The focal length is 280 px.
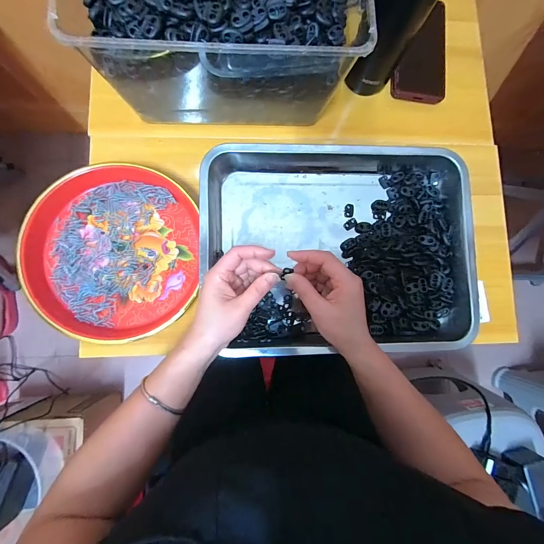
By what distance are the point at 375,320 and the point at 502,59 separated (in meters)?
0.80

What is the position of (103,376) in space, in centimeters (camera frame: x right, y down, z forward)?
(-52.2, 32.2, 86.1)

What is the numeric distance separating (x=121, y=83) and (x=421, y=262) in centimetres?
43.0

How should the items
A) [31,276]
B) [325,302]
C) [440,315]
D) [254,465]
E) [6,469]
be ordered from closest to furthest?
[325,302]
[31,276]
[440,315]
[254,465]
[6,469]

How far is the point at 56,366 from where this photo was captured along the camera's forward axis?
80.2 cm

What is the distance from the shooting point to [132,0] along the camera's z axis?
0.28 m

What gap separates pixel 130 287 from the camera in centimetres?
36.3

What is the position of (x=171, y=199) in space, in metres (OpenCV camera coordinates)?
(-0.138, -0.099, 0.382)

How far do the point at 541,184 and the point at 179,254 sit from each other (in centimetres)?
122.9

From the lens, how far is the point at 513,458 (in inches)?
23.52

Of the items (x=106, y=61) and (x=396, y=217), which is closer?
(x=106, y=61)

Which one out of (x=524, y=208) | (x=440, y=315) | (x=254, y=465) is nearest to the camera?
(x=440, y=315)

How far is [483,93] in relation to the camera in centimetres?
45.0

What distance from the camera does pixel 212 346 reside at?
0.951ft

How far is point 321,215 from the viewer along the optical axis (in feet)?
1.31

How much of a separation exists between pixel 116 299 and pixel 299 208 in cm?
27.4

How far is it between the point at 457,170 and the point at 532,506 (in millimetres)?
709

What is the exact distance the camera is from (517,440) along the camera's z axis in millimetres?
627

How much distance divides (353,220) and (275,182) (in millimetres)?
125

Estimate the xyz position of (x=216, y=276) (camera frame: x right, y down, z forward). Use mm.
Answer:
(-58, 5, 289)

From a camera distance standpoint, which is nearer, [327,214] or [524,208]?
[327,214]

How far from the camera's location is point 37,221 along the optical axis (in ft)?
1.15
